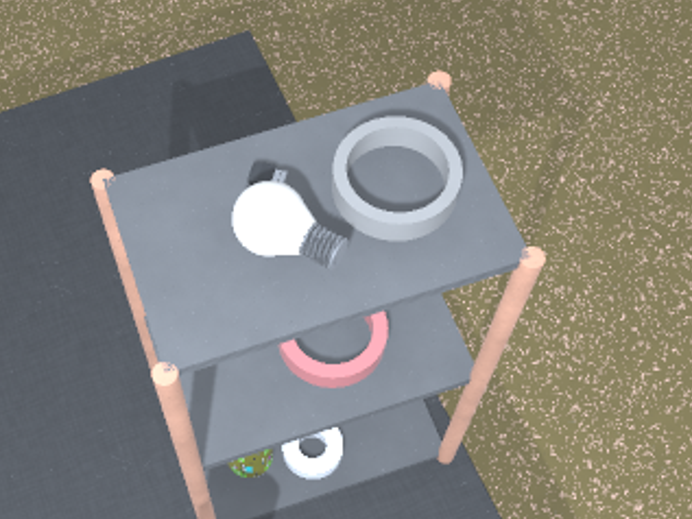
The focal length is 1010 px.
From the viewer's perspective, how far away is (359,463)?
1.13 m

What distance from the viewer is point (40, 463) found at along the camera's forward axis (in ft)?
3.68

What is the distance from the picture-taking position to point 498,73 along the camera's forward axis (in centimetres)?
236.1

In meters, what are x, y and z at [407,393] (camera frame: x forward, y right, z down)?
(0.937, 0.056, 0.125)

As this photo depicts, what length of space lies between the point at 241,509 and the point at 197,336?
44.7 cm

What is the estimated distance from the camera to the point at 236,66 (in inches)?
55.87

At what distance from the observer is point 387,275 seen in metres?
0.74

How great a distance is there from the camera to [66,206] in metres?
1.29

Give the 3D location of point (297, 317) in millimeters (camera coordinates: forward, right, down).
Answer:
(722, -35, 42)

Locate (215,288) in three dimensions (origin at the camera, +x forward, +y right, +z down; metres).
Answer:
(0.730, -0.096, 0.021)

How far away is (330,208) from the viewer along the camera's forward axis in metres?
0.77

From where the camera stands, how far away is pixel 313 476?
3.646ft

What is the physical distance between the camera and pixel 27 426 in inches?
45.02
